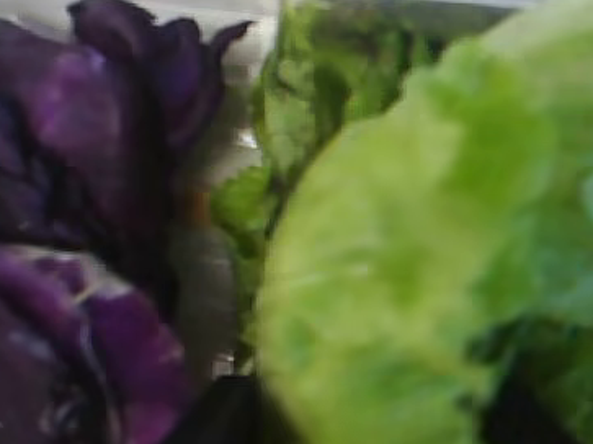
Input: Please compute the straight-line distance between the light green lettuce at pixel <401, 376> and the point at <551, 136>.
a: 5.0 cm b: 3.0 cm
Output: b
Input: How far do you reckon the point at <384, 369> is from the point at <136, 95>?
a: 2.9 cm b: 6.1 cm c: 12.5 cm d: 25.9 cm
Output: b
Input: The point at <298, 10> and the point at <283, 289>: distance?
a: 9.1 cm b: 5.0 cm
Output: b
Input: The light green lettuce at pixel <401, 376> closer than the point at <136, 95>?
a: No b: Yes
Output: b
